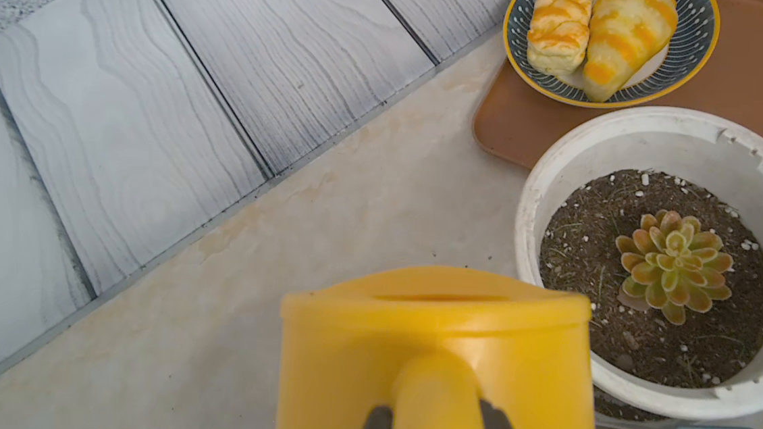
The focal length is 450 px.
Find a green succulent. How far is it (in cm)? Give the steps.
Location: (675, 263)
Opposite edges: (628, 271), (732, 263)
Span in the image = √((732 - 628)² + (271 - 263)²) = 104 px
Physical span ≈ 5.9 cm
Depth = focal length × physical span / span in the image = 450 × 5.9 / 104 = 25.5 cm
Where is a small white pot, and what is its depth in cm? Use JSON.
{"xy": [693, 145], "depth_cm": 28.4}
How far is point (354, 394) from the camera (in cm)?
8.0
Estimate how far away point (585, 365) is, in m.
0.099
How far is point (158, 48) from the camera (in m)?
0.387
